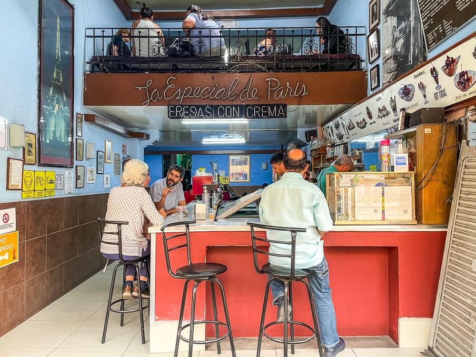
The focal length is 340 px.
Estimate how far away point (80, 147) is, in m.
5.27
